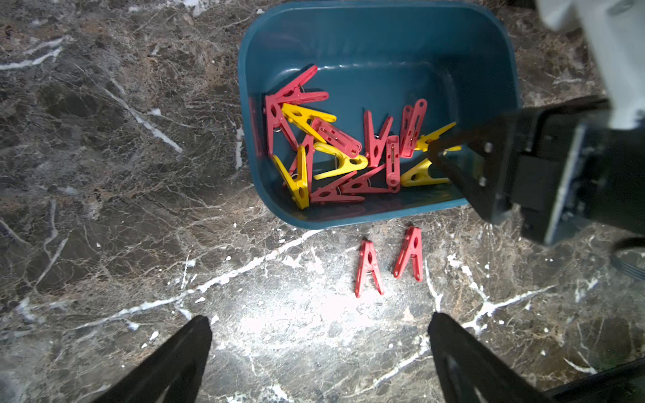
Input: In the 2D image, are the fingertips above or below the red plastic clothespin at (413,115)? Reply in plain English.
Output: In the 2D image, the fingertips are below the red plastic clothespin at (413,115).
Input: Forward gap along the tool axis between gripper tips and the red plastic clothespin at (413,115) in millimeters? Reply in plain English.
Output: 178 millimeters forward.
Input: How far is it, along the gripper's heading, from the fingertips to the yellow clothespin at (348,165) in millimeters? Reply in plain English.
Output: 153 millimeters in the pointing direction.
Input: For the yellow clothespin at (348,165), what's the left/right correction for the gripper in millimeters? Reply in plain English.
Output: Close to 32 millimeters right.
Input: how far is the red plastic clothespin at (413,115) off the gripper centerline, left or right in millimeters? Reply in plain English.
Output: Should be 99 millimeters right.
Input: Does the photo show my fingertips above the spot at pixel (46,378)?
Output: Yes.
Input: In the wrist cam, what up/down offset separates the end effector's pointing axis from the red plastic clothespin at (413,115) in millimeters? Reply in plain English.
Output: Offset is 52 millimeters up.
